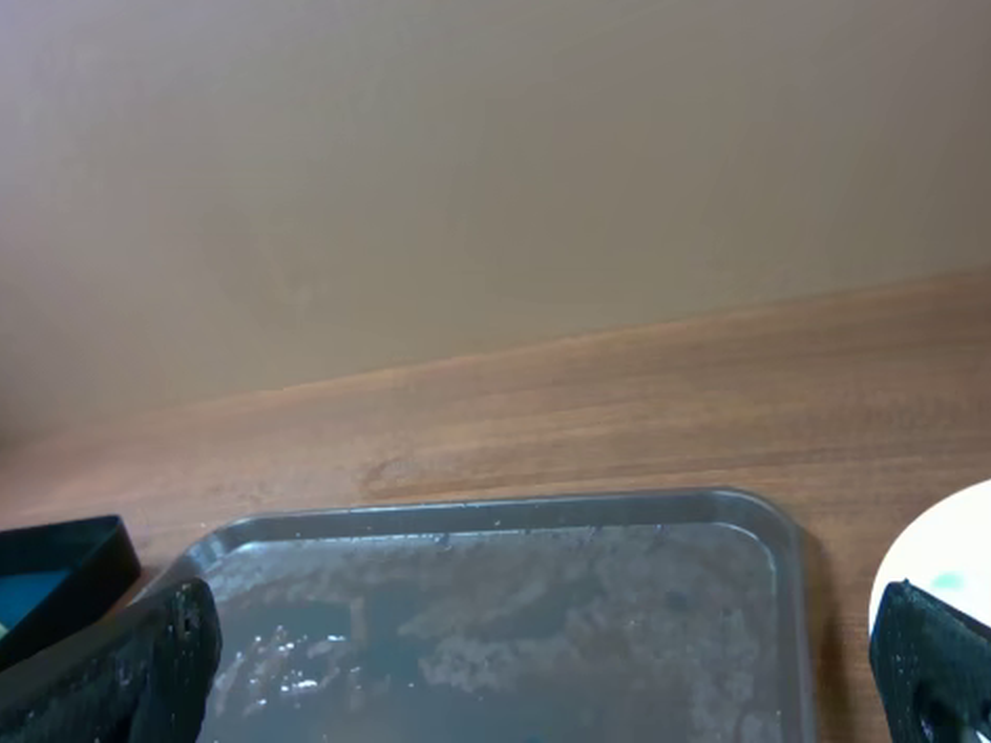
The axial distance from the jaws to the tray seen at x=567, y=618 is 7.1 inches.
